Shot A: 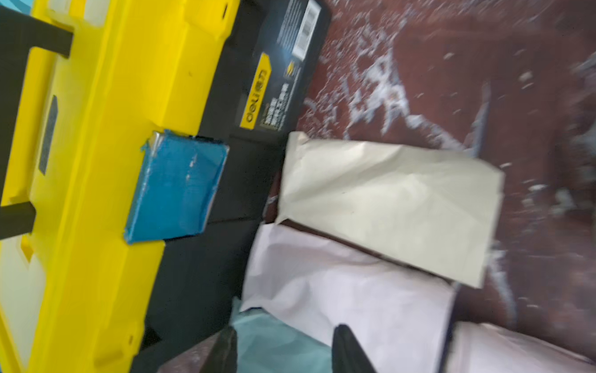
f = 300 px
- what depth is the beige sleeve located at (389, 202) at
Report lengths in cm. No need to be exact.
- 23 centimetres
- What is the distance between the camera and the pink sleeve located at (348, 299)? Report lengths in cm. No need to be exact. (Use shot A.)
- 24 centimetres
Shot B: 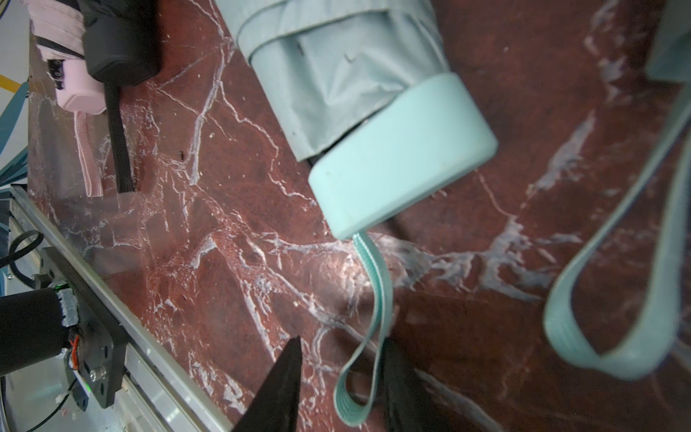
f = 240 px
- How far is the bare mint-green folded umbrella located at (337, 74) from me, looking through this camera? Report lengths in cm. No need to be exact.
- 7 centimetres
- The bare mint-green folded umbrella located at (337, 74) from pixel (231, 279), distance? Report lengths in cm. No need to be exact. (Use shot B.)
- 12 centimetres
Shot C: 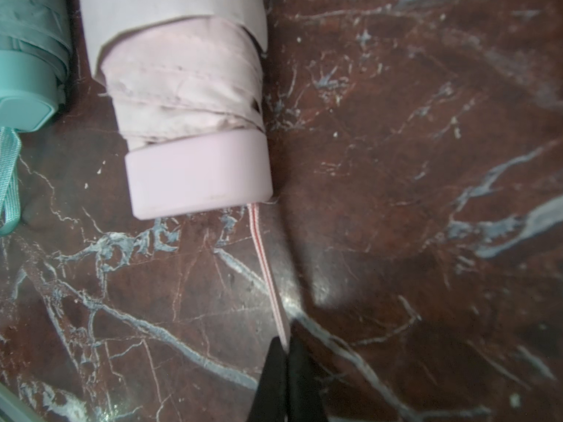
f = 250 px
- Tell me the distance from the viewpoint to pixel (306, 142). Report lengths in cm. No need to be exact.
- 10 centimetres
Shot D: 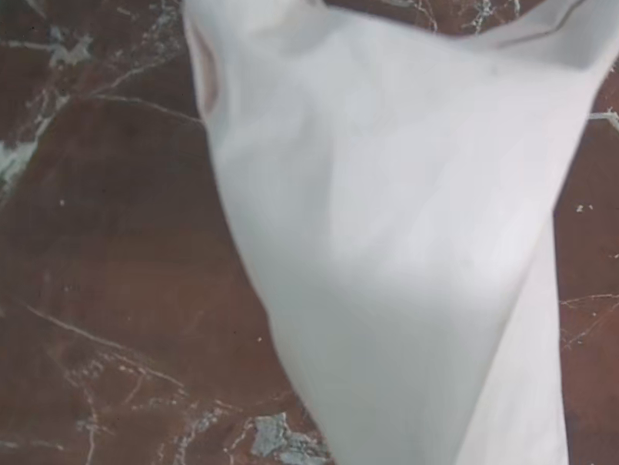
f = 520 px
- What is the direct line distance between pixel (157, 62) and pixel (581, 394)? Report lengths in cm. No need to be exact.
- 22 centimetres
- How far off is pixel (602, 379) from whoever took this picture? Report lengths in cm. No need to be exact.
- 19 centimetres
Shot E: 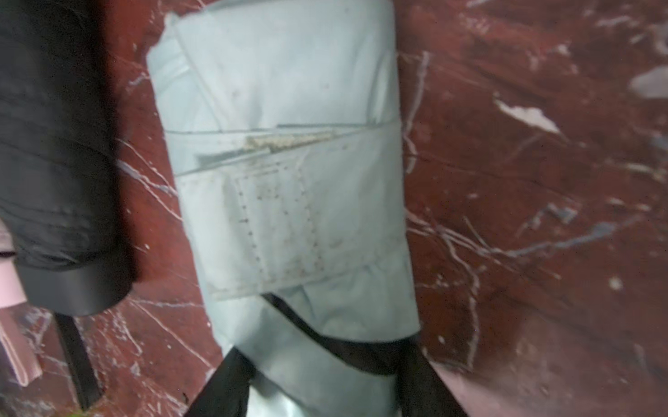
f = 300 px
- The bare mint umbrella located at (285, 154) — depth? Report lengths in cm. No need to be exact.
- 8 centimetres
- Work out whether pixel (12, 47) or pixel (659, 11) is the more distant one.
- pixel (12, 47)
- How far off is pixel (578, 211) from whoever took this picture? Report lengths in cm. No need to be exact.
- 8 centimetres
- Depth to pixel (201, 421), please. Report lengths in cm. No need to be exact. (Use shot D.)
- 20 centimetres
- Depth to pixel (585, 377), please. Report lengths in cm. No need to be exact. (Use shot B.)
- 7 centimetres
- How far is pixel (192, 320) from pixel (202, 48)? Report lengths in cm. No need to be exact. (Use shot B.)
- 16 centimetres
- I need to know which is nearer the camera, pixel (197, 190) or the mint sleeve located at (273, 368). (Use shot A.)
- pixel (197, 190)
